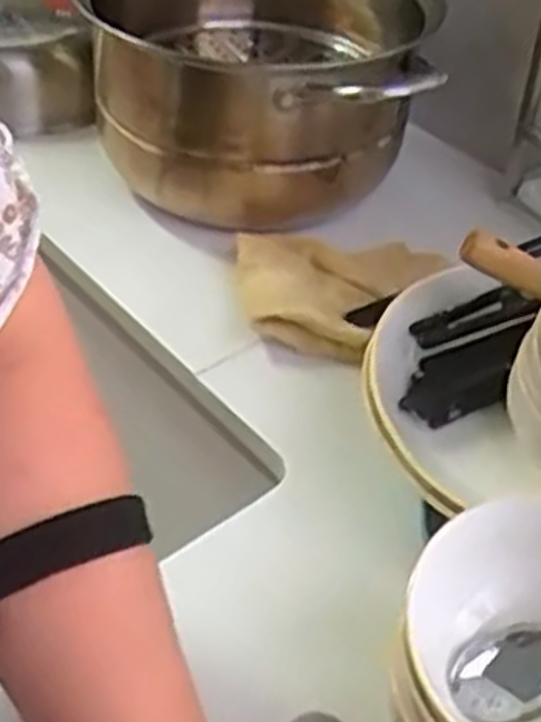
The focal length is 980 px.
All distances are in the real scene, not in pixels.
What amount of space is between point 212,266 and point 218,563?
0.243 metres

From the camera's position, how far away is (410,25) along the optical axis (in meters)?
0.793

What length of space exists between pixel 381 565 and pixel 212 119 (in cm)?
32.6

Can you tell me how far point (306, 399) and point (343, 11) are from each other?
38.4 centimetres

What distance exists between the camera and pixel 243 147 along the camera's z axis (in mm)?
678

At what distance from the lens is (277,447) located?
1.990ft

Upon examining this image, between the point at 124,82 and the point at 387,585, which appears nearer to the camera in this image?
the point at 387,585

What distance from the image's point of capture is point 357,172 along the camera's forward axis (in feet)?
2.440

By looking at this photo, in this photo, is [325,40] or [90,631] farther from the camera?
[325,40]

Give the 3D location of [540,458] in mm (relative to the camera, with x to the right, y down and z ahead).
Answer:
(142, 51, 525)

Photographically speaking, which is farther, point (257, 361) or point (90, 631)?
point (257, 361)

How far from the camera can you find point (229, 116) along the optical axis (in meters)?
0.668

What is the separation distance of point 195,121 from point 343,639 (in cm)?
36.6

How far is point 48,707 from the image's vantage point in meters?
0.378

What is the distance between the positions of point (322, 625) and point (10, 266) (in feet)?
0.875

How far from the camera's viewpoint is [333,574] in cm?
54.5

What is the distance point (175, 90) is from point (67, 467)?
379mm

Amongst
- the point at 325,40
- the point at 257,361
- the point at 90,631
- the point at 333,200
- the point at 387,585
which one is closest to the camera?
the point at 90,631

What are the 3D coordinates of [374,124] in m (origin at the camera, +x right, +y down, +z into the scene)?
(0.076, -0.171, 0.693)

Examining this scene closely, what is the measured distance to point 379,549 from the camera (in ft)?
1.775

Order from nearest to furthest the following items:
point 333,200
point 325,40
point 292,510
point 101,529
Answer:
point 101,529 → point 292,510 → point 333,200 → point 325,40

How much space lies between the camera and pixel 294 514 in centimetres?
57.9

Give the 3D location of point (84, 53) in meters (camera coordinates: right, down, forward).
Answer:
(-0.167, -0.275, 0.851)
